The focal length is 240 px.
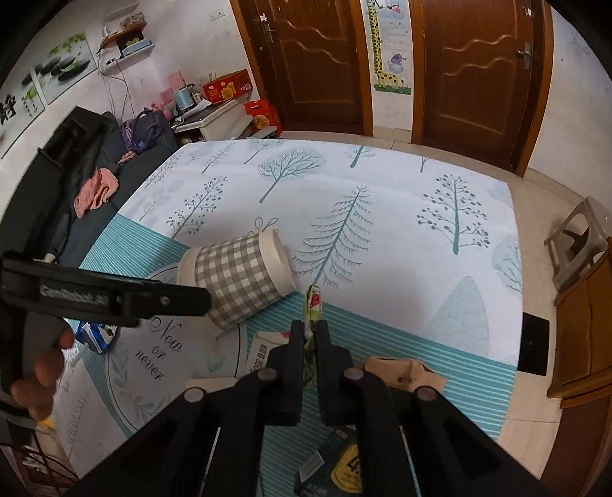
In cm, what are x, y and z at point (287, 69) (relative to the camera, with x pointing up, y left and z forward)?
(147.7, 15.5, 154.4)

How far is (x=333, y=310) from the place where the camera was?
0.18 meters

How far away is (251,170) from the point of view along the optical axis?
1.097ft

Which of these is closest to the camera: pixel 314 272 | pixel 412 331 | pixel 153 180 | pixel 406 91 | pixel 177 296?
pixel 177 296

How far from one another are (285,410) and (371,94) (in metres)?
1.74

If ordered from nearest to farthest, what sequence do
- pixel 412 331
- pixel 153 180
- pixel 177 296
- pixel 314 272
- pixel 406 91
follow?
pixel 177 296
pixel 412 331
pixel 314 272
pixel 153 180
pixel 406 91

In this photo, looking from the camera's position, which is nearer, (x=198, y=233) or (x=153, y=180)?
(x=198, y=233)

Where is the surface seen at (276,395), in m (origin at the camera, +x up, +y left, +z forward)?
(-0.050, 0.010, 0.070)

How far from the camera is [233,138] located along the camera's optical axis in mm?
1571

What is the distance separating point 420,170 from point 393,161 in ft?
0.13

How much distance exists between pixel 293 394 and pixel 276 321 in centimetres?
12.0

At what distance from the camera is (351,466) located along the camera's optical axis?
8.7 cm

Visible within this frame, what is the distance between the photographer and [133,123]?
1.39m

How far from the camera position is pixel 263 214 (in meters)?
0.27

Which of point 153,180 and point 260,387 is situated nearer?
point 260,387

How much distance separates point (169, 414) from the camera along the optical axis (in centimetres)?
5.1

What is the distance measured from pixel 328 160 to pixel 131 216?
36.3 centimetres

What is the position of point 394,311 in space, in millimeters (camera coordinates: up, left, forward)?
(-49, -70, 173)

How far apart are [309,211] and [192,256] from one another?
13.2cm

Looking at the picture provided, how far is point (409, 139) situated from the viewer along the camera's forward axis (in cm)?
147.2

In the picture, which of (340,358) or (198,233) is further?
(198,233)

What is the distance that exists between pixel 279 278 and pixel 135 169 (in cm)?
173.5

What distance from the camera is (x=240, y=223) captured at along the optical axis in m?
0.27
